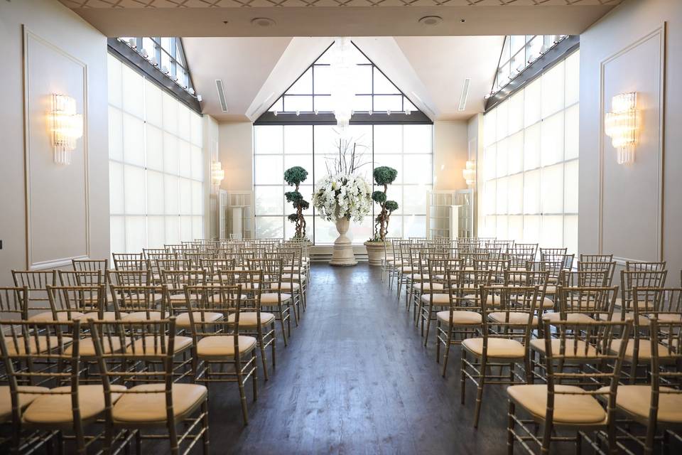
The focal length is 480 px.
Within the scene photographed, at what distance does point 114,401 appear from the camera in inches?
88.8

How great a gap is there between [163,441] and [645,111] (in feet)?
19.5

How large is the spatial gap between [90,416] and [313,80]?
43.7 feet

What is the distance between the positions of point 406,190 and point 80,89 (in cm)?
992

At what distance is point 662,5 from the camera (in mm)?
5266

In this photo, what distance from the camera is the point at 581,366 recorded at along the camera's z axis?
11.5 ft

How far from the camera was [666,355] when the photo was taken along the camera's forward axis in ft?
9.05

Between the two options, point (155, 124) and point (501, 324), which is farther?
point (155, 124)

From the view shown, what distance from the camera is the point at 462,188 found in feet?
46.2

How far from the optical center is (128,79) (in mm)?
8430

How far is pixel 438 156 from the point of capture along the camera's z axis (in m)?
14.2

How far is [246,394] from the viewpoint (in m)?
3.48

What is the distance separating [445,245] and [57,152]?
5.65m

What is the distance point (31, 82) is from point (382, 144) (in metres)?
10.3

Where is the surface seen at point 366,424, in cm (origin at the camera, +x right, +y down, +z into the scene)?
(16, 122, 296)

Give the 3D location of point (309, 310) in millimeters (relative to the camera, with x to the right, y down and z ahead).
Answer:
(-442, 1157, 6652)

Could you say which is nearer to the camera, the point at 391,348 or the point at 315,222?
the point at 391,348

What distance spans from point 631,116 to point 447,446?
192 inches

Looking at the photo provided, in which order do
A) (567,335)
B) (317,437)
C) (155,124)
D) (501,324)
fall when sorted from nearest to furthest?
(317,437) < (501,324) < (567,335) < (155,124)

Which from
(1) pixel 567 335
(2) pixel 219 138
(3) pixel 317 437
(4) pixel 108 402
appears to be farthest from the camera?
(2) pixel 219 138

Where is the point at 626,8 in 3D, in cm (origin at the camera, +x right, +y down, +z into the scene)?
(356, -272, 593)

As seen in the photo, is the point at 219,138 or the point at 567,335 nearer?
the point at 567,335

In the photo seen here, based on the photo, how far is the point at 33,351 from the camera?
3043 mm
